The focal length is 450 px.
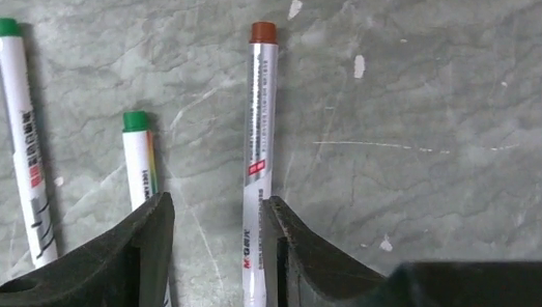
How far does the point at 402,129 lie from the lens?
0.169 metres

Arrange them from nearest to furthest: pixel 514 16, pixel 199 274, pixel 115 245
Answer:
pixel 115 245
pixel 514 16
pixel 199 274

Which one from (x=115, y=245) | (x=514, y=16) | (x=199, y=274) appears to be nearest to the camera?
(x=115, y=245)

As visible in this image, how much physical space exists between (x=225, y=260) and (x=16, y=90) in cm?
10.8

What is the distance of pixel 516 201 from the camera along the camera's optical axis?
169 millimetres

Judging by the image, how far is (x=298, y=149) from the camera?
0.173 metres

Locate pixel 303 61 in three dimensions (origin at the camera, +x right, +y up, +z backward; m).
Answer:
(0.012, 0.034, -0.169)

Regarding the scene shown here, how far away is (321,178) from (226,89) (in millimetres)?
50

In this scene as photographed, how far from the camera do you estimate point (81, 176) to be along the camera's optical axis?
0.181 metres

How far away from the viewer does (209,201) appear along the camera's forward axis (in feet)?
0.583

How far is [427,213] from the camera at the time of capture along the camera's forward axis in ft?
0.563

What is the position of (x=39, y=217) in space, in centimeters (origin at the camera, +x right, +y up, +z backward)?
(-9.5, -2.6, -17.7)

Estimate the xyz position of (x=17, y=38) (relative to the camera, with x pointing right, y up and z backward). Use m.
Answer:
(-0.101, 0.045, -0.169)

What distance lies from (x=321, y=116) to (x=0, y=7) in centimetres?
13.8

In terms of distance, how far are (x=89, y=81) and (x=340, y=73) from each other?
9.9cm

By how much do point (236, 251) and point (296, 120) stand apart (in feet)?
0.187

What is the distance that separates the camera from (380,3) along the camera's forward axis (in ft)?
0.539

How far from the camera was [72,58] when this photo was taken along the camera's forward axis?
0.175m

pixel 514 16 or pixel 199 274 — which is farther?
pixel 199 274

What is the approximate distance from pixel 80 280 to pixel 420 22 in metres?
0.141

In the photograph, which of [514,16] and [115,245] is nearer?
[115,245]

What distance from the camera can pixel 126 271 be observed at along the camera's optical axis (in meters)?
0.093
